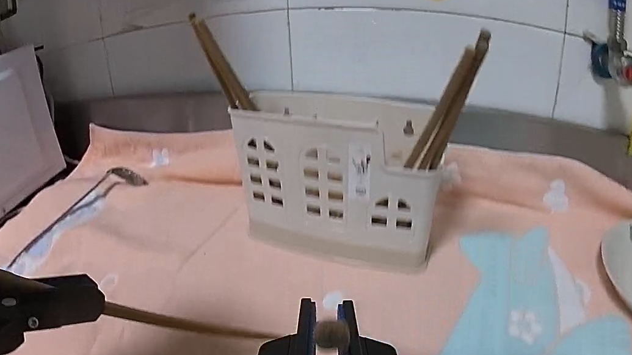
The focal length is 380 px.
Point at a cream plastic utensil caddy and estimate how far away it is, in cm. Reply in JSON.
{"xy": [327, 180], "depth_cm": 32.3}
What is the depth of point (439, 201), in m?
0.441
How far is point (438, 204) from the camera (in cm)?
43.9
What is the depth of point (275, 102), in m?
0.367
